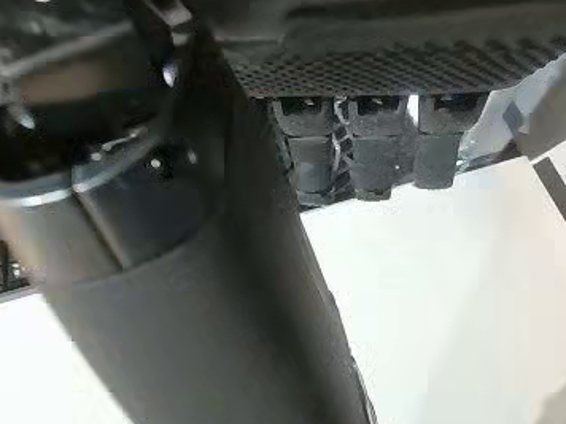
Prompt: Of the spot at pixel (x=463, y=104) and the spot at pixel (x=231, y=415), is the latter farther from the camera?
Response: no

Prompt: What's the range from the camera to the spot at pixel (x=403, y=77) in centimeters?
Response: roughly 8.2 cm

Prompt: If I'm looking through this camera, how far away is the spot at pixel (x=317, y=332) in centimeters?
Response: roughly 6.9 cm

